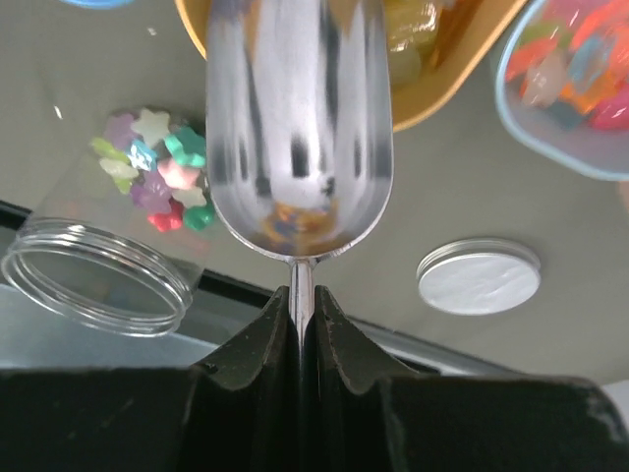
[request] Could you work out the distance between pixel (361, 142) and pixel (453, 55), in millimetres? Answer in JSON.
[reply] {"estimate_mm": 62}
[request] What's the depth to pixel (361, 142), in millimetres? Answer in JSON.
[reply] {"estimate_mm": 108}
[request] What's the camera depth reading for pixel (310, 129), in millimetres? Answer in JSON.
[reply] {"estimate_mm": 103}
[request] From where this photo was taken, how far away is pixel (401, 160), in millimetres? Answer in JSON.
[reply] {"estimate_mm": 217}
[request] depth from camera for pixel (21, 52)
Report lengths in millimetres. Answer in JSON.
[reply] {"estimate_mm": 196}
